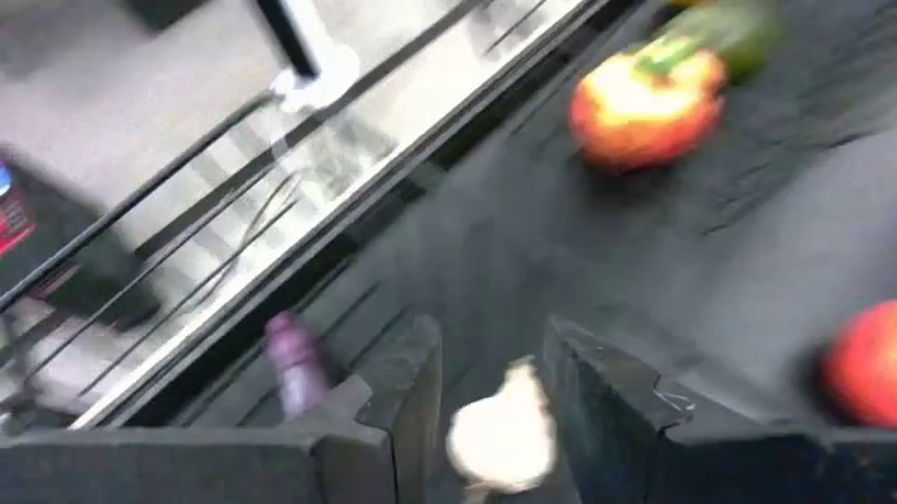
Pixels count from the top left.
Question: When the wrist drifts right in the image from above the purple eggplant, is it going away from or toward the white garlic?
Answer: toward

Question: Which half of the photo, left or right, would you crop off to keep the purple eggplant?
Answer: right

